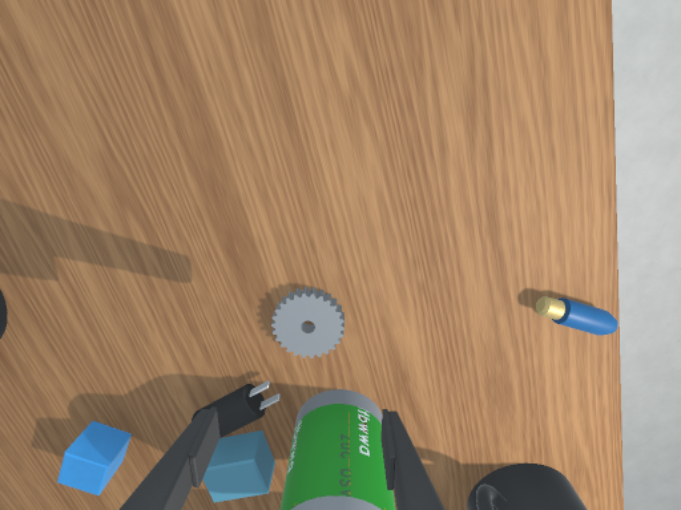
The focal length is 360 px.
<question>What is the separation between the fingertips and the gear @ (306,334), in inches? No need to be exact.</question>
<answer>4 inches.</answer>
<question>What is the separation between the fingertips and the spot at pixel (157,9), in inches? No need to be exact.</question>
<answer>9 inches.</answer>
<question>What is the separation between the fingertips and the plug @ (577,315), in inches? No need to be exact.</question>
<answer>7 inches.</answer>
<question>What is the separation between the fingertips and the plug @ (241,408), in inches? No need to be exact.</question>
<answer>5 inches.</answer>
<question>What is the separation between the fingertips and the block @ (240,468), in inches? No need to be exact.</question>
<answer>6 inches.</answer>
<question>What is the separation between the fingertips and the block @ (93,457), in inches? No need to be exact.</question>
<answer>8 inches.</answer>
